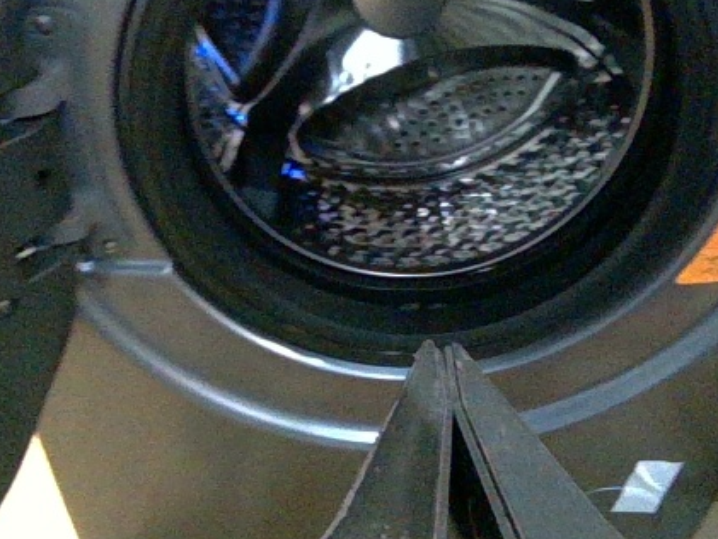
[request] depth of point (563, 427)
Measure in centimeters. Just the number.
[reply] 56.3
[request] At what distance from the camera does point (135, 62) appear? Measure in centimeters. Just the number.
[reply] 38.6
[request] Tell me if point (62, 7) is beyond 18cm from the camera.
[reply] Yes.
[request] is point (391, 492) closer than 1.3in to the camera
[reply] No.
